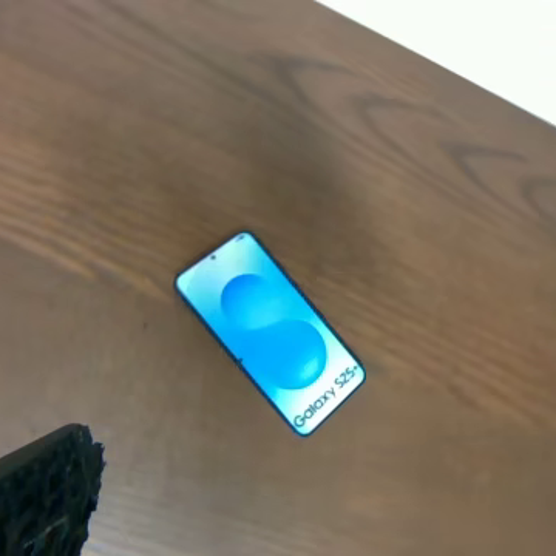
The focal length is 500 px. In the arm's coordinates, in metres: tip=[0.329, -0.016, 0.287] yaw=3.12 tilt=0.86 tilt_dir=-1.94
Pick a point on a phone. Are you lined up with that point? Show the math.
Phone: at (237, 288)
Spot straight below the gripper: (186, 452)
Offset right in the image ~ 0.024 m
Offset up in the image ~ 0.123 m
Image right, in the arm's axes = (cos(yaw), sin(yaw)) = (cos(3.12), sin(3.12)) = (-1.000, 0.022)
Image up, in the arm's axes = (-sin(yaw), cos(yaw)) = (-0.022, -1.000)
Move = offset right * image right + offset up * image up = 0.024 * (-1.000, 0.022) + 0.123 * (-0.022, -1.000) = (-0.027, -0.122) m
Target = tip + move = (0.329, -0.016) + (-0.027, -0.122) = (0.302, -0.138) m
Length of the move = sqrt((-0.027)**2 + (-0.122)**2) = 0.125 m
Lined up (within 0.02 m)? 0.125 >= 0.02, so no
